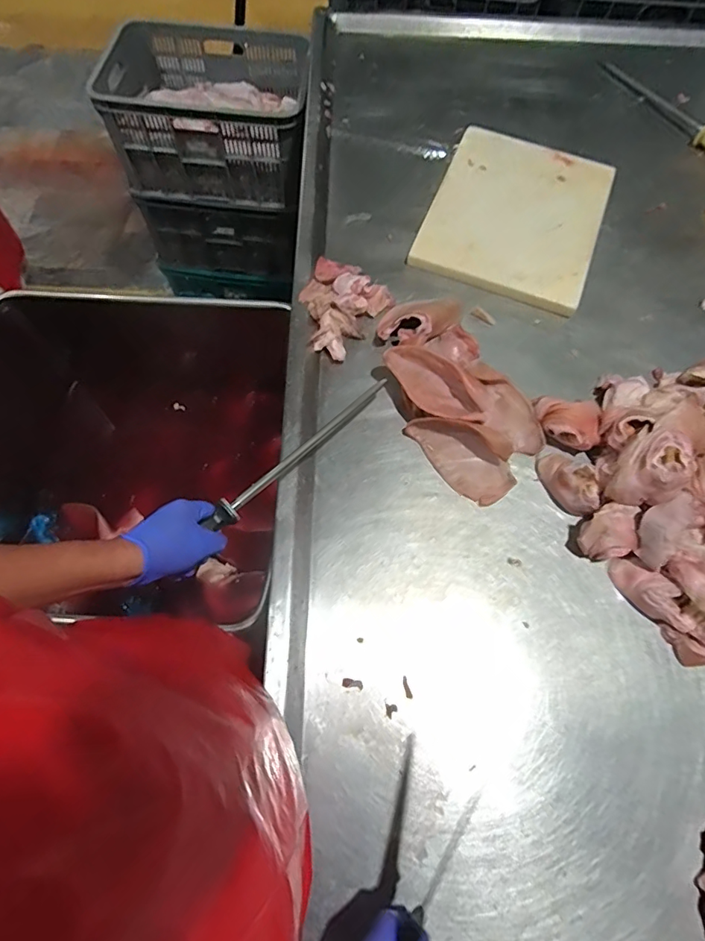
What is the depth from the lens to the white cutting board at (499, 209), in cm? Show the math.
Edge pixels: (434, 196), (596, 245)
Physical size across the line of sight ≈ 31.1 cm
Size in pixels = √((596 - 434)² + (245 - 196)²) = 169 px
Focal length ≈ 500 px
Depth = focal length × physical size / size in pixels = 500 × 31.1 / 169 = 92.0 cm
